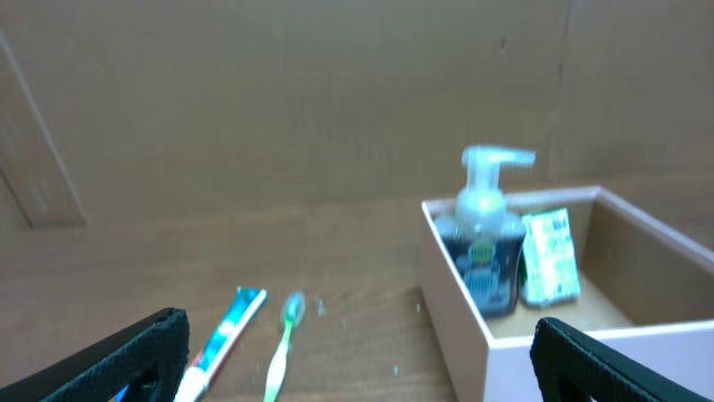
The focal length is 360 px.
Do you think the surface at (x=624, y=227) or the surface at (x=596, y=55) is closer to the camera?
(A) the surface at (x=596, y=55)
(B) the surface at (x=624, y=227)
B
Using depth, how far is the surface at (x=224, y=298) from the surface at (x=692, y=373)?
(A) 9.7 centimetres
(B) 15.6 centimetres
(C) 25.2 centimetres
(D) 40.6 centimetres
D
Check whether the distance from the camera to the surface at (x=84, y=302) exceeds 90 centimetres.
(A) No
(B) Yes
A
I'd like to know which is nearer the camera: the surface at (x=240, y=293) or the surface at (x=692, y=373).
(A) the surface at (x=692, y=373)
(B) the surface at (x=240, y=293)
A
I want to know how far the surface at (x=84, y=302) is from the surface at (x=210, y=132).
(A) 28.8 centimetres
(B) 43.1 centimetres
A
